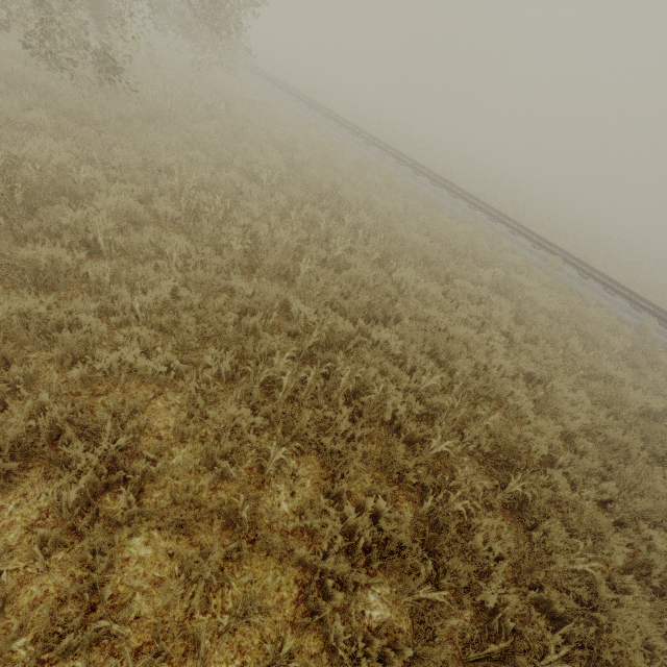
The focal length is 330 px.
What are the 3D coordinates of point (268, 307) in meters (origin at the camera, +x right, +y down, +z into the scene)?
(-1.01, -0.40, 5.17)

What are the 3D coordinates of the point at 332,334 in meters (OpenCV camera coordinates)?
(-0.01, 0.01, 5.33)

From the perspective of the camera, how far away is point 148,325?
4414 mm

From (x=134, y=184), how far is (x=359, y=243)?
493 cm

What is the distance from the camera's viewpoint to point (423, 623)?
3.12 meters

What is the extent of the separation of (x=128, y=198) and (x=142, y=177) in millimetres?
1156

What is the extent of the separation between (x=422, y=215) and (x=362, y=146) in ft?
23.6

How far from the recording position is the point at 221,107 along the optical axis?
12.4 m

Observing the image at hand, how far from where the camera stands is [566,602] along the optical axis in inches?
135

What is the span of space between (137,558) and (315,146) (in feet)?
49.0

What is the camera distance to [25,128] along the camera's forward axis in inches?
274

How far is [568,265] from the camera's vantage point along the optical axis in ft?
46.4

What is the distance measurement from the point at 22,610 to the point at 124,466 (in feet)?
3.39

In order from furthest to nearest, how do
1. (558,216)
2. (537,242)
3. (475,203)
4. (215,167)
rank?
(558,216) > (475,203) > (537,242) > (215,167)

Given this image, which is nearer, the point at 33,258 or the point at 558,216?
the point at 33,258

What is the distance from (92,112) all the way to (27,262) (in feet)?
19.1

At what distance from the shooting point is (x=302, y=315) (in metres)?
5.09

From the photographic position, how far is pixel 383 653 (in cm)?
276

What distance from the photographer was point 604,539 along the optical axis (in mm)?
4156

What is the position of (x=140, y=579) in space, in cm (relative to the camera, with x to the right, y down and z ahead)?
(-144, 183, 248)

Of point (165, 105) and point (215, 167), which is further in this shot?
point (165, 105)

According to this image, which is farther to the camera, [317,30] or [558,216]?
[317,30]

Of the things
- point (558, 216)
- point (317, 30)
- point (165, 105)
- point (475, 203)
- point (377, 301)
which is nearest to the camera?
point (377, 301)
